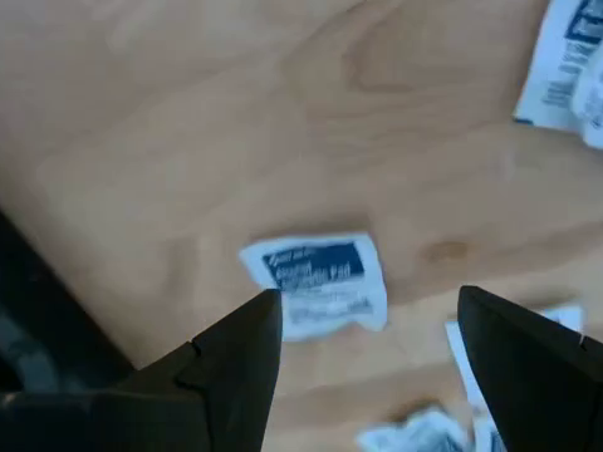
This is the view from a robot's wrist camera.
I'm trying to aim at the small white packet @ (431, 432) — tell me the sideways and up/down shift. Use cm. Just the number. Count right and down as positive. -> [4.0, 10.9]
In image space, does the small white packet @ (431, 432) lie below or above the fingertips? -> below
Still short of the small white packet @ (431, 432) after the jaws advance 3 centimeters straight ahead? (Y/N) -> Y
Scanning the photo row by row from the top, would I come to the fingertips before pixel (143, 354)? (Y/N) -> Y
